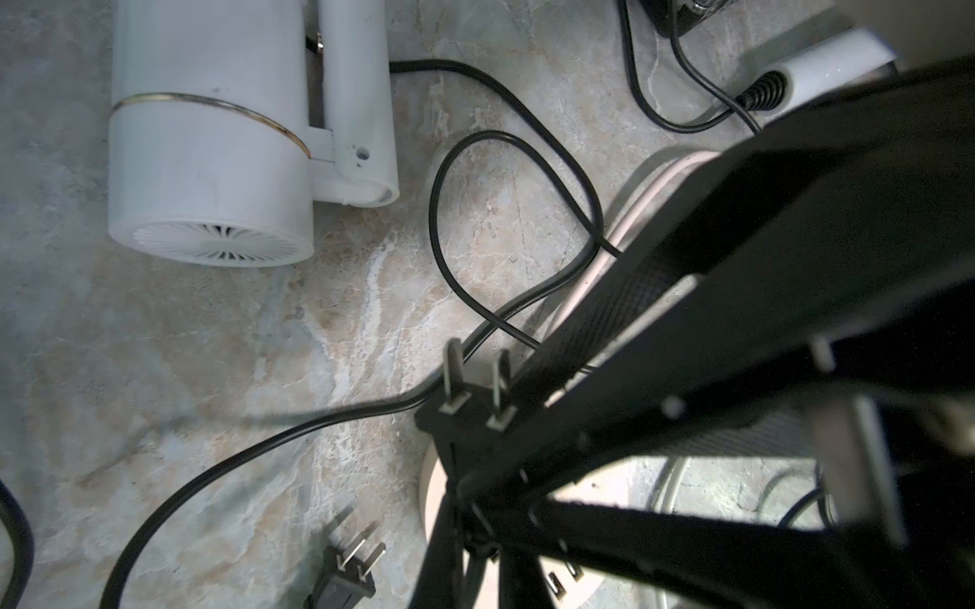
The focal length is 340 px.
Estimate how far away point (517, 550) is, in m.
0.069
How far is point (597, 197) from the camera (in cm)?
22.5
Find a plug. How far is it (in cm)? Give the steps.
Pixel: (343, 584)
Edge pixels: (324, 564), (374, 584)
Size in pixels = sqrt((374 - 324)**2 + (584 - 564)**2) = 54 px
Physical size ~ 2.6 cm
Depth = focal length * physical size / size in pixels = 340 * 2.6 / 54 = 16.4 cm
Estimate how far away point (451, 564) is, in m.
0.067
